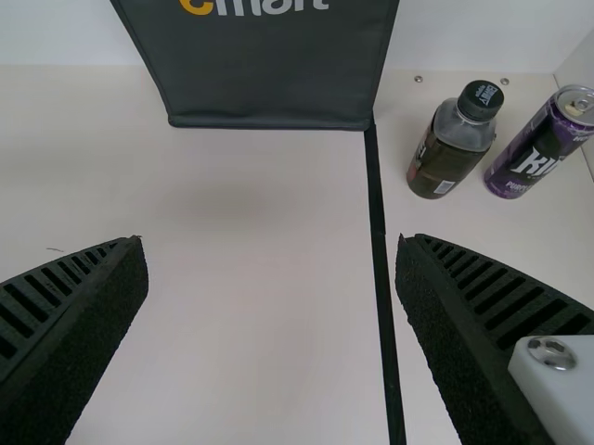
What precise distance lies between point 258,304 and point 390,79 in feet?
1.355

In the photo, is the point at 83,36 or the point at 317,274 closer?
the point at 317,274

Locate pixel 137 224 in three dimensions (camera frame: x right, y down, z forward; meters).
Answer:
(-0.209, 0.004, 0.474)

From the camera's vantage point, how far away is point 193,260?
0.454 meters

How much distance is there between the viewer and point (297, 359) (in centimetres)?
40.7

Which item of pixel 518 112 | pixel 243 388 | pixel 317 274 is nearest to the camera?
pixel 243 388

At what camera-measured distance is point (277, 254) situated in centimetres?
45.9

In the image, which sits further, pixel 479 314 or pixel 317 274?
pixel 317 274

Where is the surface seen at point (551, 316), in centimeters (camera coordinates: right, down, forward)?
(5.2, 1.9, 7.4)

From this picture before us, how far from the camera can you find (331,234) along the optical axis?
0.472 m

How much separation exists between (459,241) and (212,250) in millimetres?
318

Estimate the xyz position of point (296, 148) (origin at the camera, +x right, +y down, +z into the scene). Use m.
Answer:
(-0.002, -0.106, 0.527)

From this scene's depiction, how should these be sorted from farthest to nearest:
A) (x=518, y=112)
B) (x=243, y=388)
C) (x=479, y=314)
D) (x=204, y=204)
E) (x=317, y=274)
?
1. (x=518, y=112)
2. (x=204, y=204)
3. (x=317, y=274)
4. (x=243, y=388)
5. (x=479, y=314)

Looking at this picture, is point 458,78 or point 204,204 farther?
point 458,78

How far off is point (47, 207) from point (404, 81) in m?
0.557

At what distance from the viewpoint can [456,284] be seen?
8.7 centimetres

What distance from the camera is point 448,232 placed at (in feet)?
1.557

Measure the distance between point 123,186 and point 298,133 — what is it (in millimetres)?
256

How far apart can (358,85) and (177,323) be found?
0.370 metres

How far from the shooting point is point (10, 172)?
0.505 meters

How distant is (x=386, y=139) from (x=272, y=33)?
22.5 cm

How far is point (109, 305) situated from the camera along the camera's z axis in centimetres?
9.1

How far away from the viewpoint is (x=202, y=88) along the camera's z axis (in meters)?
0.480
